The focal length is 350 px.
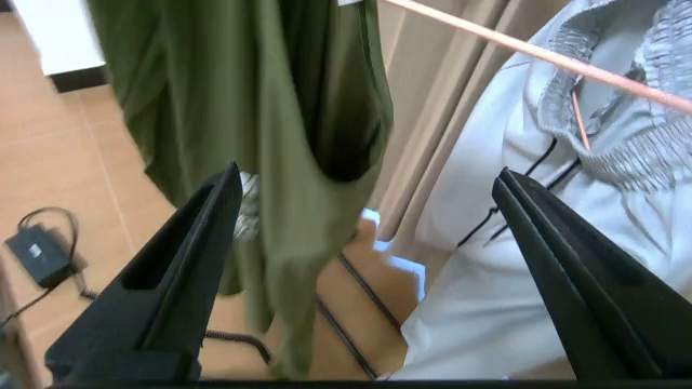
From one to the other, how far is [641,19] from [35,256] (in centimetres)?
141.7

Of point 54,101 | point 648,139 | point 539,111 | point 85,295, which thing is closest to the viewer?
point 648,139

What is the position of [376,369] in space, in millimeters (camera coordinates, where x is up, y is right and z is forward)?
(-495, 88, 1006)

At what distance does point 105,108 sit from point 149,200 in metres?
0.555

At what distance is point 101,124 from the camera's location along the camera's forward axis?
140.6 cm

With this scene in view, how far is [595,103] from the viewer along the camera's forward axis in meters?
0.401

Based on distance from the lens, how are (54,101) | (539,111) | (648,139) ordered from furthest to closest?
(54,101), (539,111), (648,139)

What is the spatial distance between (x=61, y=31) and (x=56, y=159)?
0.580 metres

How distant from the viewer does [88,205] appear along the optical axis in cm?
118.0

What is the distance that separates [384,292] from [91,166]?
3.793 feet

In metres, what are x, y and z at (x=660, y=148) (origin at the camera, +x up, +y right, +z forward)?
(0.033, 0.216, 0.239)

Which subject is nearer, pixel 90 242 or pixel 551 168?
pixel 551 168

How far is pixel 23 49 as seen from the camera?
1.612 m

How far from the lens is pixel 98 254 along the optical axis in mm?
1083

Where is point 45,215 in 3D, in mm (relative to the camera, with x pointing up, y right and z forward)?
(-61, -992, 1139)

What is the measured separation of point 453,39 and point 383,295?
777 mm

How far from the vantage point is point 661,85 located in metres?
0.296

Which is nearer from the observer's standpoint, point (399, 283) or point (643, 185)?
point (643, 185)

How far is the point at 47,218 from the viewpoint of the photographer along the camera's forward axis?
113.1 cm

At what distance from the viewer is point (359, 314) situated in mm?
1090

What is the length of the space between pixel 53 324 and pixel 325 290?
762mm

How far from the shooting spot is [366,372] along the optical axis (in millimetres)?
1001

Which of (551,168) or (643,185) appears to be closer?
(643,185)
